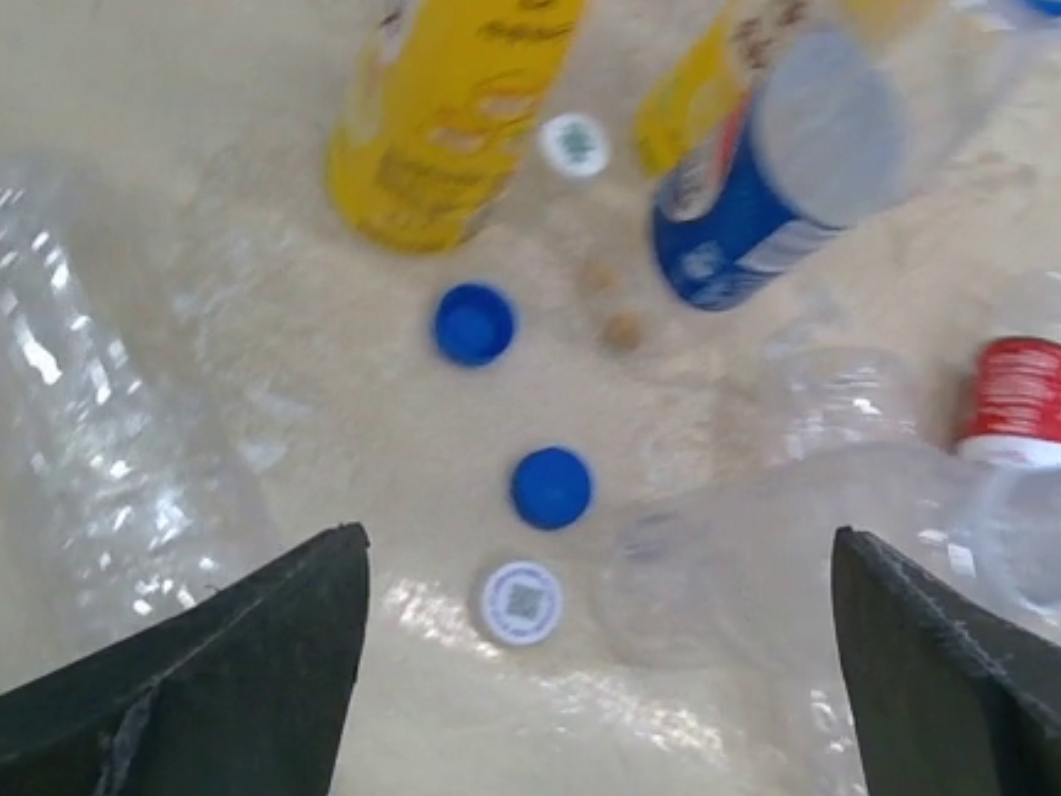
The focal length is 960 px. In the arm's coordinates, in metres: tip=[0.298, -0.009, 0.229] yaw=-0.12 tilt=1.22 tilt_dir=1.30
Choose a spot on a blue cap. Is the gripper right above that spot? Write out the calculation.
Blue cap: pixel (550, 486)
Where the gripper would land: (391, 648)
Gap right in the picture ≈ 0.049 m
Gap up in the picture ≈ 0.058 m
Picture right, in the arm's axes = (cos(yaw), sin(yaw)) = (cos(-0.12), sin(-0.12)) = (0.993, -0.120)
Picture up, in the arm's axes = (-sin(yaw), cos(yaw)) = (0.120, 0.993)
Move = gap right · picture right + gap up · picture up = 0.049 · (0.993, -0.120) + 0.058 · (0.120, 0.993) = (0.056, 0.052) m
Goal = tip + move = (0.298, -0.009) + (0.056, 0.052) = (0.354, 0.043) m
Distance to move = √(0.056² + 0.052²) = 0.076 m
Lined up (within 0.02 m)? 0.076 ≥ 0.02, so no
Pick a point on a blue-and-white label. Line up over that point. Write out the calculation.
Blue-and-white label: pixel (724, 233)
Where the gripper would land: (391, 648)
Gap right in the picture ≈ 0.072 m
Gap up in the picture ≈ 0.116 m
Picture right, in the arm's axes = (cos(yaw), sin(yaw)) = (cos(-0.12), sin(-0.12)) = (0.993, -0.120)
Picture up, in the arm's axes = (-sin(yaw), cos(yaw)) = (0.120, 0.993)
Move = gap right · picture right + gap up · picture up = 0.072 · (0.993, -0.120) + 0.116 · (0.120, 0.993) = (0.085, 0.107) m
Goal = tip + move = (0.298, -0.009) + (0.085, 0.107) = (0.383, 0.098) m
Distance to move = √(0.085² + 0.107²) = 0.137 m
Lined up already (within 0.02 m)? 0.137 ≥ 0.02, so no
